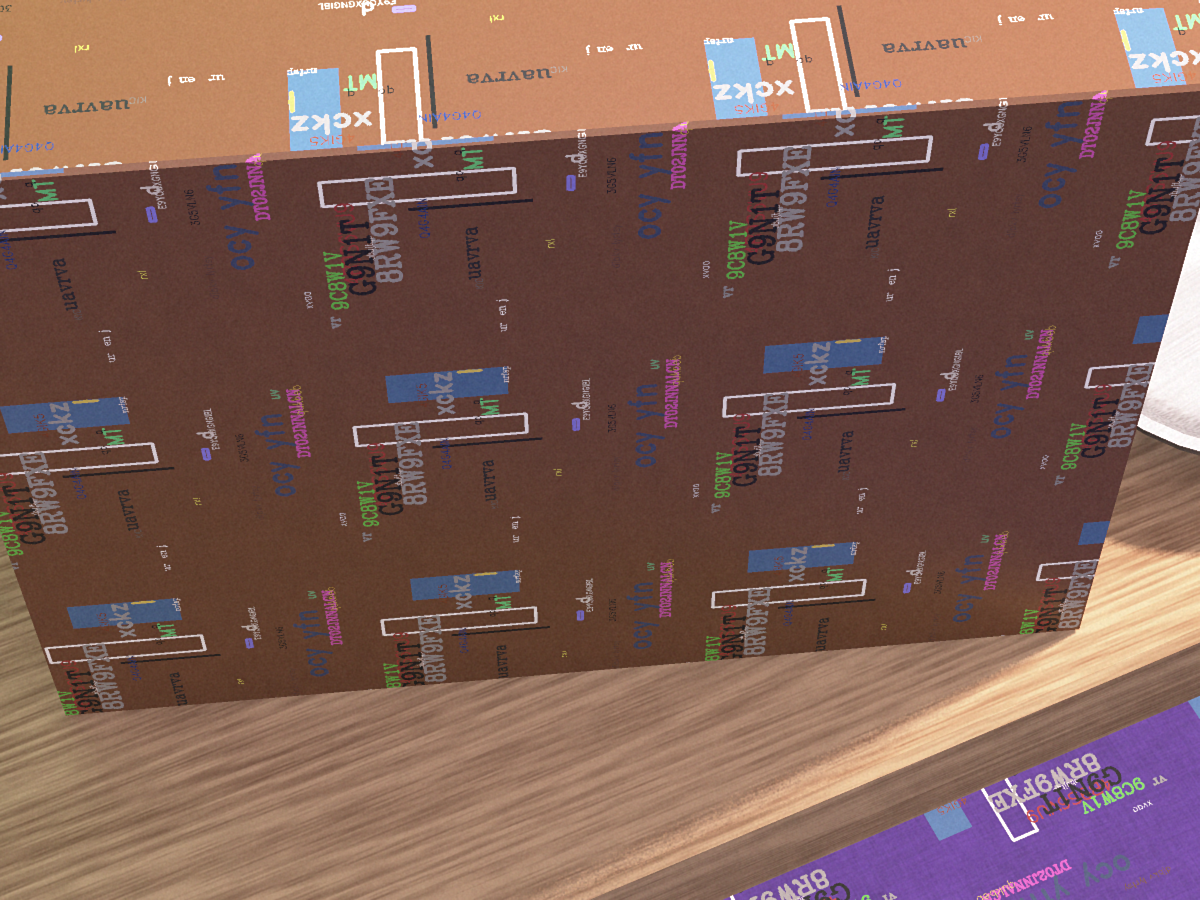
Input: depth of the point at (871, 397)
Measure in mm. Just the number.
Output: 447
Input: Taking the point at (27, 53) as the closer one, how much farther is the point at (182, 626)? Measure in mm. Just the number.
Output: 93
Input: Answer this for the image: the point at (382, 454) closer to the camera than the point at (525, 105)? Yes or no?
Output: No
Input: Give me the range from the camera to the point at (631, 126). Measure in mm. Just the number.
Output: 385
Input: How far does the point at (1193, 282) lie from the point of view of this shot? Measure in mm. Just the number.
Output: 566
